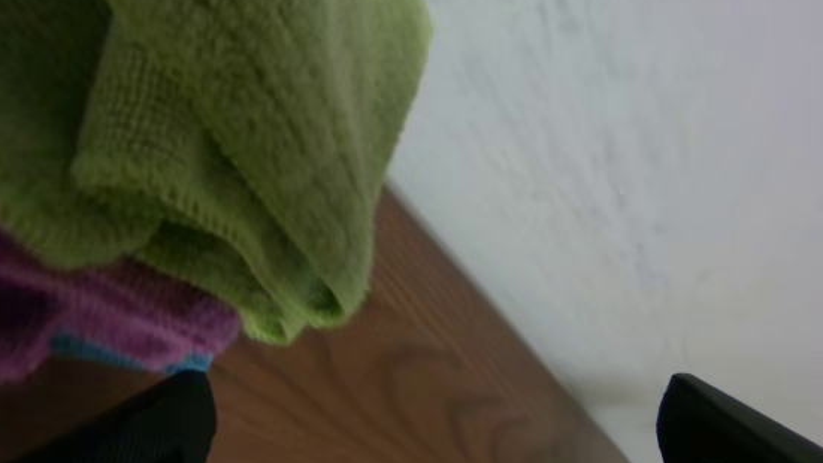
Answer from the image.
Pointing the fingers straight at the cloth located at (x=175, y=133) calls for a shift of 4.0 centimetres left and 5.2 centimetres up.
